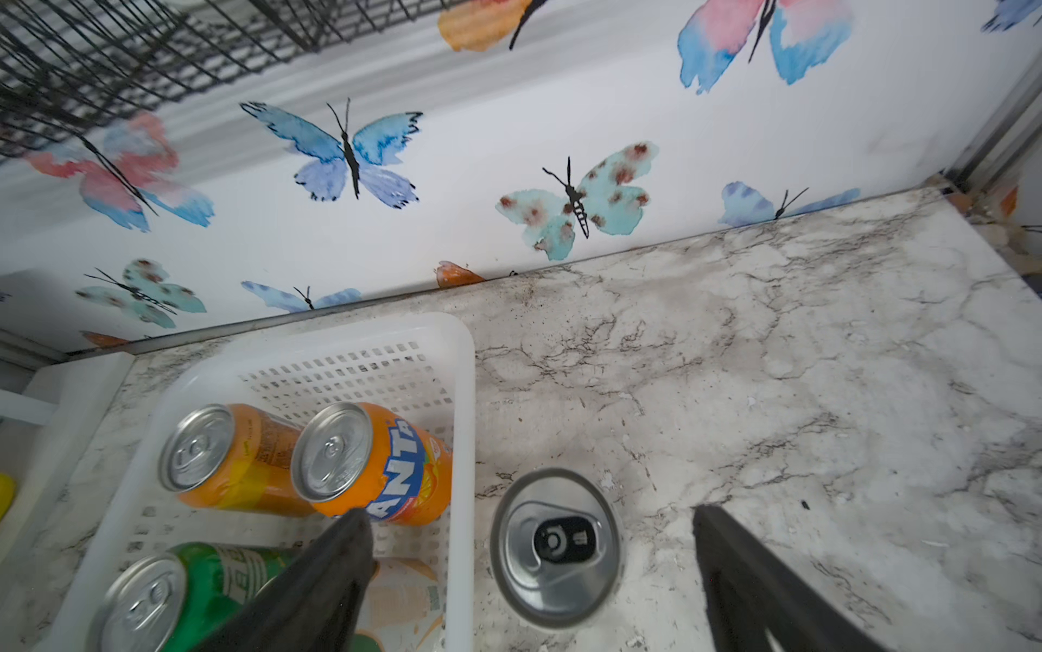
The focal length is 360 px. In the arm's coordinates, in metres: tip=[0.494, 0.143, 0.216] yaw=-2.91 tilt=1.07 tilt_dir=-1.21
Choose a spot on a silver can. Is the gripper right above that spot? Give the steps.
Silver can: at (555, 524)
Where the gripper would land: (560, 552)
Error right in the picture ≈ -0.001 m
Error up in the picture ≈ 0.009 m
Picture right, in the arm's axes = (cos(yaw), sin(yaw)) = (cos(-2.91), sin(-2.91)) = (-0.973, -0.230)
Picture up, in the arm's axes = (-sin(yaw), cos(yaw)) = (0.230, -0.973)
Move = error right × picture right + error up × picture up = -0.001 × (-0.973, -0.230) + 0.009 × (0.230, -0.973) = (0.003, -0.009) m
Target = tip + move = (0.494, 0.143) + (0.003, -0.009) = (0.497, 0.134) m
Length of the move = √(0.003² + (-0.009)²) = 0.009 m
Lined up (within 0.02 m)? 0.009 < 0.02, so yes
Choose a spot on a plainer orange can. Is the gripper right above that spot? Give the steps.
Plainer orange can: at (226, 458)
Where the gripper would land: (560, 552)
Error right in the picture ≈ -0.215 m
Error up in the picture ≈ 0.051 m
Picture right, in the arm's axes = (cos(yaw), sin(yaw)) = (cos(-2.91), sin(-2.91)) = (-0.973, -0.230)
Picture up, in the arm's axes = (-sin(yaw), cos(yaw)) = (0.230, -0.973)
Move = error right × picture right + error up × picture up = -0.215 × (-0.973, -0.230) + 0.051 × (0.230, -0.973) = (0.221, 0.000) m
Target = tip + move = (0.494, 0.143) + (0.221, 0.000) = (0.715, 0.143) m
Length of the move = √(0.221² + 0.000²) = 0.221 m
Lined up (within 0.02 m)? 0.221 ≥ 0.02, so no
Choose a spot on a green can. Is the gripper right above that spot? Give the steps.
Green can: at (175, 596)
Where the gripper would land: (560, 552)
Error right in the picture ≈ -0.213 m
Error up in the picture ≈ -0.016 m
Picture right, in the arm's axes = (cos(yaw), sin(yaw)) = (cos(-2.91), sin(-2.91)) = (-0.973, -0.230)
Picture up, in the arm's axes = (-sin(yaw), cos(yaw)) = (0.230, -0.973)
Move = error right × picture right + error up × picture up = -0.213 × (-0.973, -0.230) + (-0.016) × (0.230, -0.973) = (0.204, 0.065) m
Target = tip + move = (0.494, 0.143) + (0.204, 0.065) = (0.698, 0.208) m
Length of the move = √(0.204² + 0.065²) = 0.214 m
Lined up (within 0.02 m)? 0.214 ≥ 0.02, so no
